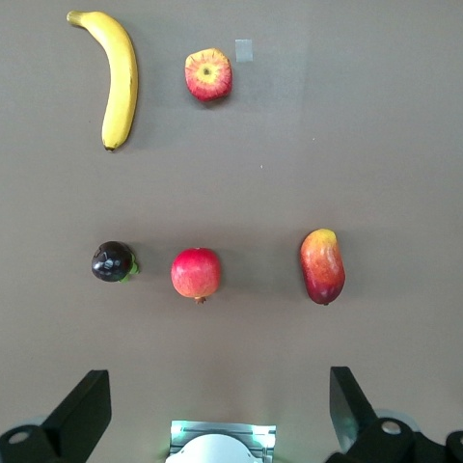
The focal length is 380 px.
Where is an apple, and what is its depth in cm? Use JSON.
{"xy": [207, 67], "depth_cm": 49.0}
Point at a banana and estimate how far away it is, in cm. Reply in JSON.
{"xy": [102, 26], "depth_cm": 50.2}
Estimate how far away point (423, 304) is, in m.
0.638
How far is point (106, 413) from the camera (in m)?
0.148
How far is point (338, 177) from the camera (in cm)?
58.3
